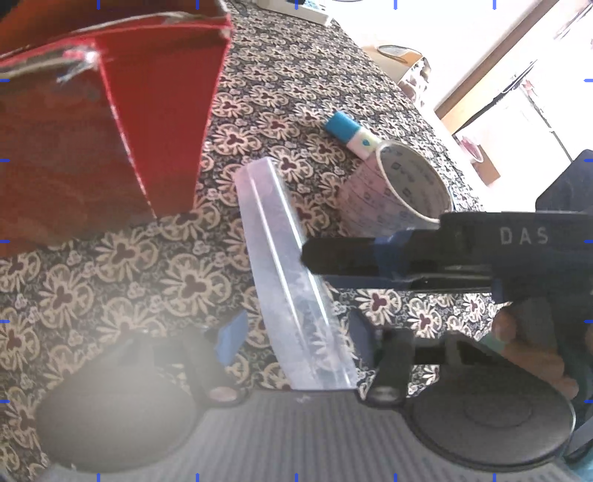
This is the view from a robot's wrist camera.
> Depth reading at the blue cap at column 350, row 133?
25.6 cm
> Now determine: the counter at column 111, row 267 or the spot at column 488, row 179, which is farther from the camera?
the spot at column 488, row 179
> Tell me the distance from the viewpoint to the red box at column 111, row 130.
8.7 cm
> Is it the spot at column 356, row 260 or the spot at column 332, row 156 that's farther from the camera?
the spot at column 332, row 156
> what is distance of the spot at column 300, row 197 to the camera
21.7 cm
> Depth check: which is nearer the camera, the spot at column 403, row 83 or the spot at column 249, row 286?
the spot at column 249, row 286
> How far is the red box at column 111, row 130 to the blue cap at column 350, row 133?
22.1 cm
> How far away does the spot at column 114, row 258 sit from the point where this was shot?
13.8 cm
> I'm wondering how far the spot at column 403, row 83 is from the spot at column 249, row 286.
65.0 cm
